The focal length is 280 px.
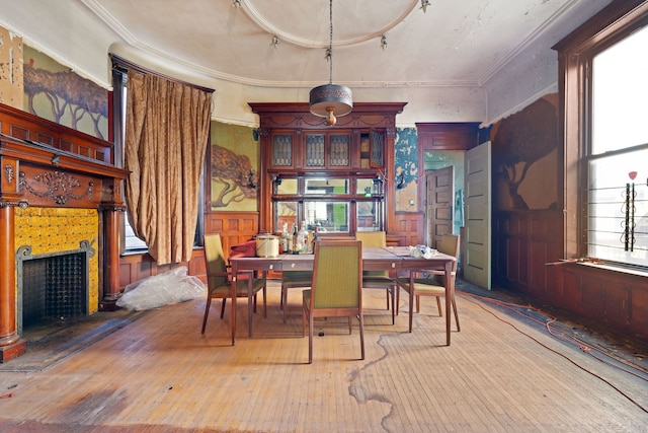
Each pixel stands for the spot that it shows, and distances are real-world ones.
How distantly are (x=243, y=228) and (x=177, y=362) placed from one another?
111 inches

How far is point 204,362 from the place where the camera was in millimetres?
2188

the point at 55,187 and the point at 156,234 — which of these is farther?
the point at 156,234

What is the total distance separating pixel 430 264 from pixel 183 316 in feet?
8.78

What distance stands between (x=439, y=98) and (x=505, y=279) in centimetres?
318

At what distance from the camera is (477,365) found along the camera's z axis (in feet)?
6.99

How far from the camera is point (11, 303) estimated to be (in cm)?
218

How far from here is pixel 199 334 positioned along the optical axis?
269cm

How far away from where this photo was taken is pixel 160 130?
12.9 ft

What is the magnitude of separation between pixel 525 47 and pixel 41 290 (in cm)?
652

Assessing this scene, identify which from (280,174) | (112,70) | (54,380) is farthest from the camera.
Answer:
(280,174)

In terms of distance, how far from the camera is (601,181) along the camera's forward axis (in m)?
3.00

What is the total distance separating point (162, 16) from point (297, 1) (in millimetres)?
1613

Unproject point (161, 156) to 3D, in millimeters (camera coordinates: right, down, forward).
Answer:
(-2236, -822, 3902)

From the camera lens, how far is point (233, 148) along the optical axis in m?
4.79

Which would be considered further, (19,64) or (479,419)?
(19,64)

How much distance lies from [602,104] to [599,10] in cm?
91

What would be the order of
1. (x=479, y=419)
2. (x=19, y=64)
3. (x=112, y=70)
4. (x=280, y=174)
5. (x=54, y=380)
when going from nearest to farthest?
(x=479, y=419)
(x=54, y=380)
(x=19, y=64)
(x=112, y=70)
(x=280, y=174)

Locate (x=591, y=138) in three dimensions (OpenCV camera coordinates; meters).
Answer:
(2.94, -0.85, 3.11)

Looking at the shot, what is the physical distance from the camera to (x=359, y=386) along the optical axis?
1.87 m

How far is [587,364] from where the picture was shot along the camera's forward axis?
6.95 ft

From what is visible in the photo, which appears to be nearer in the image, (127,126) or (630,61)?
(630,61)

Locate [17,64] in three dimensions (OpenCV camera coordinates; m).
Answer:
(-2.67, -1.33, 2.48)
